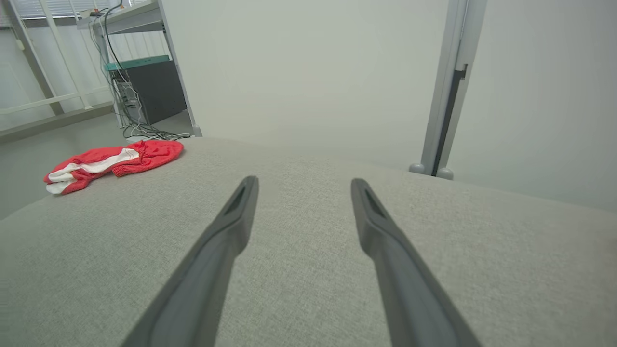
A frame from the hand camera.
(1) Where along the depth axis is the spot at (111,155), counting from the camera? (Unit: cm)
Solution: Approx. 45.7 cm
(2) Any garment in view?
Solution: Yes
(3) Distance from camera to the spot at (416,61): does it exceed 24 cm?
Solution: Yes
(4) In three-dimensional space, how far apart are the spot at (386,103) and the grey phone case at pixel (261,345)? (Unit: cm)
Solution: No grey phone case in this image
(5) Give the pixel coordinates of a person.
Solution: Person not visible
